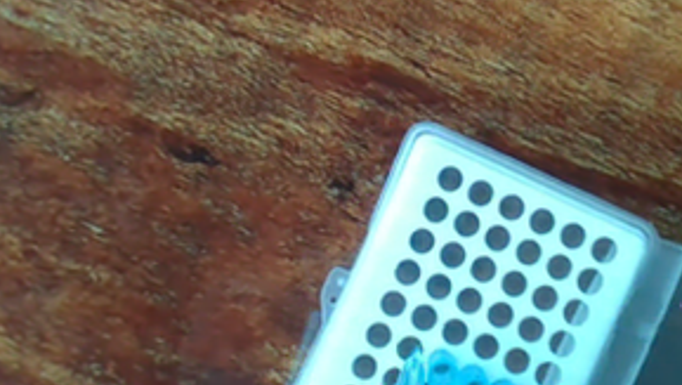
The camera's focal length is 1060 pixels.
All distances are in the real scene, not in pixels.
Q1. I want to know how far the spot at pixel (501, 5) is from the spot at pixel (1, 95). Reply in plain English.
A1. The straight-line distance between the spot at pixel (501, 5) and the spot at pixel (1, 95) is 18.4 centimetres.

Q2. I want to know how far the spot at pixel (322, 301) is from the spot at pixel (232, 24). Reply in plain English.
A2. The straight-line distance between the spot at pixel (322, 301) and the spot at pixel (232, 24) is 10.5 centimetres.

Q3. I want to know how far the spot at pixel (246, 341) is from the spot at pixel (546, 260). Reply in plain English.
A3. The straight-line distance between the spot at pixel (246, 341) and the spot at pixel (546, 260) is 12.2 centimetres.

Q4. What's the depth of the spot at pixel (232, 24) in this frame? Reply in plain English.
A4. From the viewpoint of this photo, the spot at pixel (232, 24) is 38.9 centimetres away.

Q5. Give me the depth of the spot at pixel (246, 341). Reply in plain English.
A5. Relative to the camera, the spot at pixel (246, 341) sits at a depth of 39.4 centimetres.

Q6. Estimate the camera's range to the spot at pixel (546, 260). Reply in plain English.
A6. The spot at pixel (546, 260) appears at a camera distance of 32.8 centimetres.

